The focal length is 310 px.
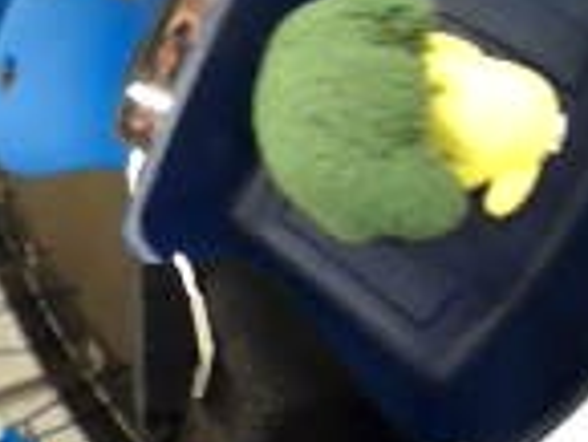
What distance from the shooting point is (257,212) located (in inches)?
10.03

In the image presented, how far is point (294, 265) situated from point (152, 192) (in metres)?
0.119

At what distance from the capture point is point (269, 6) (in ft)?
0.531

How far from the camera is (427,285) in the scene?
0.215 meters

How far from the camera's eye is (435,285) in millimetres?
213

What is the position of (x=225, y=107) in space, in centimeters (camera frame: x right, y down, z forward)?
(-4.0, -7.1, 18.5)

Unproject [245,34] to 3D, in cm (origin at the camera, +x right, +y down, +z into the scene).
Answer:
(-2.2, -10.7, 16.2)

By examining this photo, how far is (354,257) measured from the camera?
0.232 metres

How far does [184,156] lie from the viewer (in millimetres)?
186

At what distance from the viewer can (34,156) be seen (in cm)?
45.8

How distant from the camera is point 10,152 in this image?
1.453 ft

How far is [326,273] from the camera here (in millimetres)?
239

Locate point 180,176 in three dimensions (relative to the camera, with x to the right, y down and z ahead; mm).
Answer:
(-72, -29, 194)
